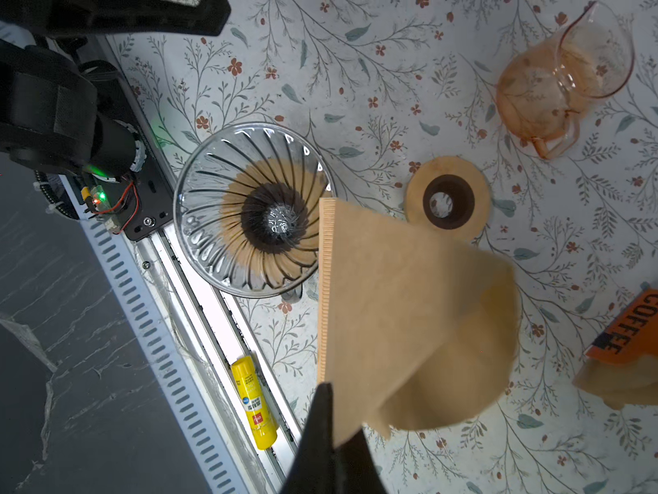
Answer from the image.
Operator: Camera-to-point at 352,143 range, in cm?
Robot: 34.6 cm.
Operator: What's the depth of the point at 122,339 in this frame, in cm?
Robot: 35.1 cm.
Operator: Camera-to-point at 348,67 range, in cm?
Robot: 34.6 cm.
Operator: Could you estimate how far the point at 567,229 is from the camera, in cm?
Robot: 34.1 cm.
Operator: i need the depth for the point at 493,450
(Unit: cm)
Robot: 34.5 cm.
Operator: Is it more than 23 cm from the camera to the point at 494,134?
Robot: Yes.
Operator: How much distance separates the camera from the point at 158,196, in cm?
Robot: 34.4 cm.
